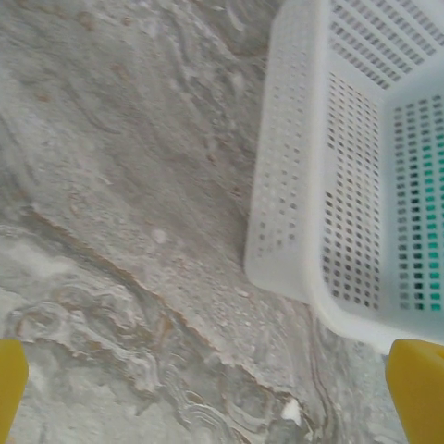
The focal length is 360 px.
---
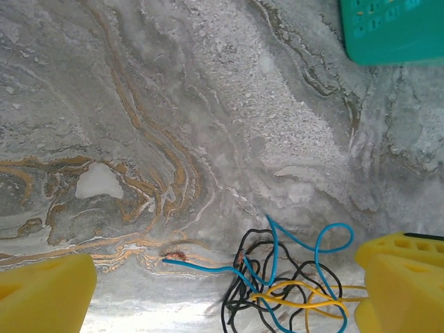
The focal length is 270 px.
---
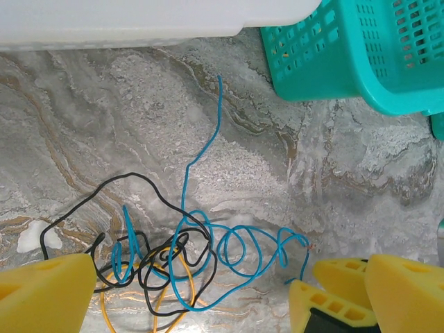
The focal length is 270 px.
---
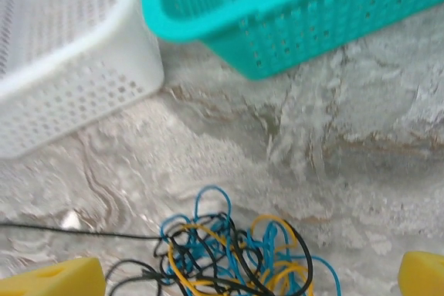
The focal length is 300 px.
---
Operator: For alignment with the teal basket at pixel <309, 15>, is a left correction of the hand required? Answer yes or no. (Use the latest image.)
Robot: no
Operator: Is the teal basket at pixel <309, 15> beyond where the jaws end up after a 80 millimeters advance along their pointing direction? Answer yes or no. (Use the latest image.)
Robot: yes
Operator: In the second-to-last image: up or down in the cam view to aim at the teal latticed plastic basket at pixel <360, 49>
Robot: up
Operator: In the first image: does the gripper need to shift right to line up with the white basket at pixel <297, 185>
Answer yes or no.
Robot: yes
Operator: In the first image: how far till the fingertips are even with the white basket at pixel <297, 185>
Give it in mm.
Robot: 138
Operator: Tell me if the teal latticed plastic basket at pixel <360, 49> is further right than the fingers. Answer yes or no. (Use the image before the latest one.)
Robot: yes
